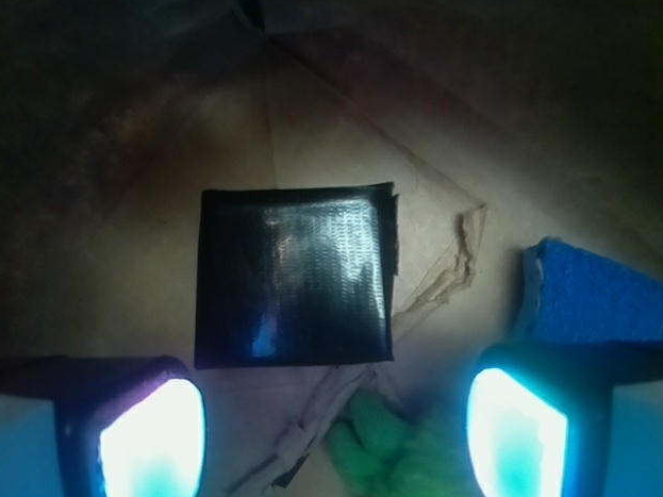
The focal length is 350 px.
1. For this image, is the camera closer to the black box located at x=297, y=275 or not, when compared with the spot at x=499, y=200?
yes
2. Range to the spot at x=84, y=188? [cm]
~10 centimeters
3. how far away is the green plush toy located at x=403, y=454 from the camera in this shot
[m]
~0.08 meters
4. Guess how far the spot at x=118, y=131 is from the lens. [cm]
~10 centimeters
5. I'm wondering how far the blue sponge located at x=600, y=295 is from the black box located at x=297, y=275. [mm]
~77 millimeters
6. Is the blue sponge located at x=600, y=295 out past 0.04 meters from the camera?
yes
